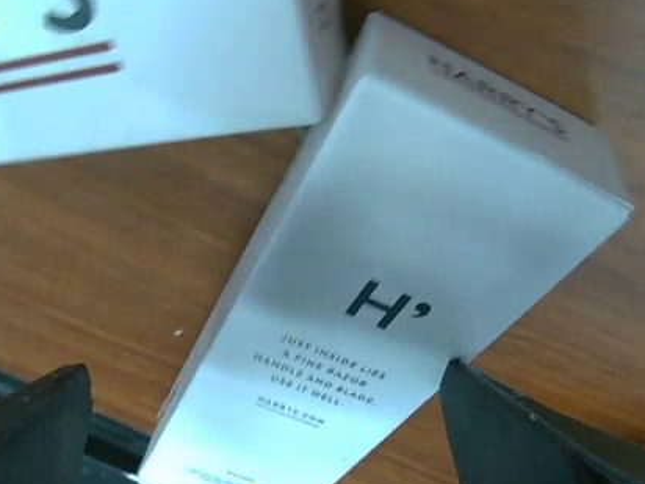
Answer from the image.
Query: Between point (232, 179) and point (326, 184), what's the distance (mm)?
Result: 52 mm
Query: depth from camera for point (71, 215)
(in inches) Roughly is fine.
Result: 7 in
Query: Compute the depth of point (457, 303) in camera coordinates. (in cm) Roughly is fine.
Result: 13 cm
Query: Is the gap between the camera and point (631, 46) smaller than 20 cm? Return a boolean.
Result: True
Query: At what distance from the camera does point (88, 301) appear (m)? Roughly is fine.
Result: 0.21 m
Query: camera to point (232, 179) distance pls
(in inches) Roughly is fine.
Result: 7 in
